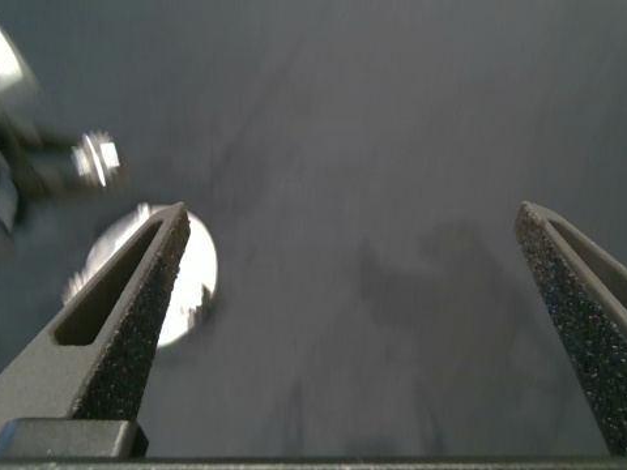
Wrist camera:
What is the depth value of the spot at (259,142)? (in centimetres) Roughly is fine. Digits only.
50

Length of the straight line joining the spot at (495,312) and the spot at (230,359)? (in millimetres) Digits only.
249

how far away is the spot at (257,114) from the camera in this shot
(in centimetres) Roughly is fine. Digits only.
51

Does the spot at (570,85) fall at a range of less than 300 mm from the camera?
No.

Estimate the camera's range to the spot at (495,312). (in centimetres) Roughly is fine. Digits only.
39

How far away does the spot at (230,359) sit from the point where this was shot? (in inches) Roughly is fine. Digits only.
16

